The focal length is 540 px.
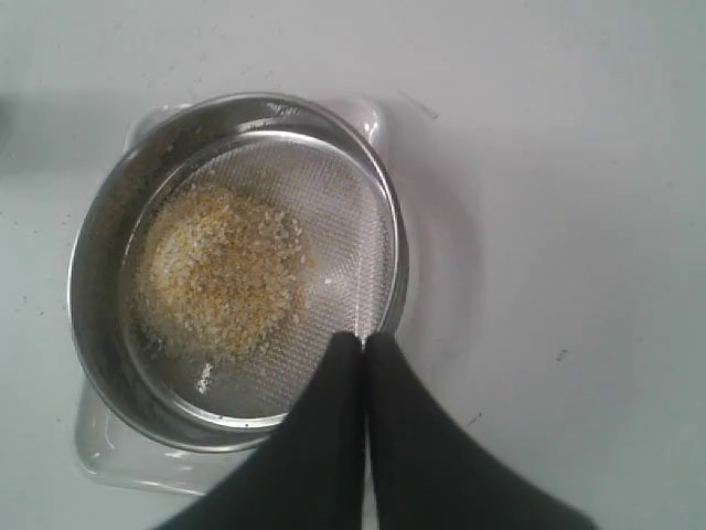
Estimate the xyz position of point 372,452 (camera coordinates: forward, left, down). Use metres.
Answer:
(0.100, -0.004, 0.038)

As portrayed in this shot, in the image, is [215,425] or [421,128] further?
[421,128]

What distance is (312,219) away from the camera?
0.350m

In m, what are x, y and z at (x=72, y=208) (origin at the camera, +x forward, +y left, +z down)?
(0.389, 0.199, -0.025)

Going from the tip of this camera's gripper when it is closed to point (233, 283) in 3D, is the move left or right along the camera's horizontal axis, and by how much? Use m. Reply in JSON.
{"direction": "left", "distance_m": 0.072}

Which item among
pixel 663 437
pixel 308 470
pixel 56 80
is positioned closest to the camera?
pixel 308 470

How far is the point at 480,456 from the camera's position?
7.6 cm

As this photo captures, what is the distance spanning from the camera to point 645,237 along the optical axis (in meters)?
0.309

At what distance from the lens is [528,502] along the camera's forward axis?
0.063 meters

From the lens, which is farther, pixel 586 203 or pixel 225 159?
pixel 225 159

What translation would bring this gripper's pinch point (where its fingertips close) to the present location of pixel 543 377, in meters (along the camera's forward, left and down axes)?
(0.177, -0.104, 0.041)

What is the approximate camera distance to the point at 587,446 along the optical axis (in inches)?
11.16

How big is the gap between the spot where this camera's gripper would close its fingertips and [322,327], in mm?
206

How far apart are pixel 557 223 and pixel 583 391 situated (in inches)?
3.74

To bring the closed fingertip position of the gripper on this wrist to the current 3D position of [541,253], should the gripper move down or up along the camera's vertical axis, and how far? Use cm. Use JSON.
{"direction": "up", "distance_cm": 2.6}

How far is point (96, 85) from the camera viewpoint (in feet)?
1.374

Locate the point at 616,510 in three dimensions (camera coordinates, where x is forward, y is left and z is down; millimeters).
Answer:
(273, -131, 133)

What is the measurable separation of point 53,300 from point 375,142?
0.792 feet

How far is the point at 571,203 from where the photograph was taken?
32.3cm

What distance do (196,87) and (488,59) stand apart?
207 millimetres

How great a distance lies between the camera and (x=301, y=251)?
0.343 metres

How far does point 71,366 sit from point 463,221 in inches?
10.52

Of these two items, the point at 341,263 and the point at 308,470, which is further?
the point at 341,263

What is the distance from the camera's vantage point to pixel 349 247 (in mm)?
338

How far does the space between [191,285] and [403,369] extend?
24.6 cm

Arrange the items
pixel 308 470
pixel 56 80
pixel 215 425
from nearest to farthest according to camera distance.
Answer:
pixel 308 470
pixel 215 425
pixel 56 80

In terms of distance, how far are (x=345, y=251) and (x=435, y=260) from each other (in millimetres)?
55
